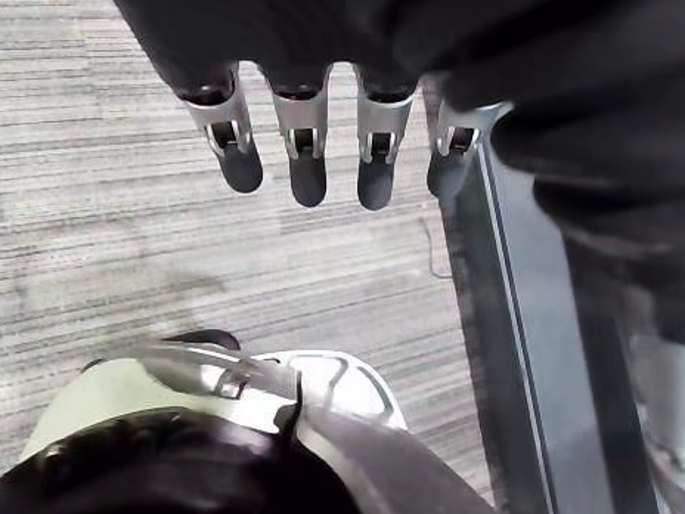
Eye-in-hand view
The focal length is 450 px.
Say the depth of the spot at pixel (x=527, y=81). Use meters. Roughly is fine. About 0.06 meters.
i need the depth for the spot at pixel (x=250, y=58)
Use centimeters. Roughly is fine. Looks like 9 centimeters.
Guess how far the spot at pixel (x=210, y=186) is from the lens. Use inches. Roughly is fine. About 24 inches.
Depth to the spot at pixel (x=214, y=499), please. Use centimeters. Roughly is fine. About 9 centimeters from the camera.
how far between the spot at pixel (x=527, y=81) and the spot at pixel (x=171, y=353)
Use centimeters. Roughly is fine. About 12 centimeters, straight-line.
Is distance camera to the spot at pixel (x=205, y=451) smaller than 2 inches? No.
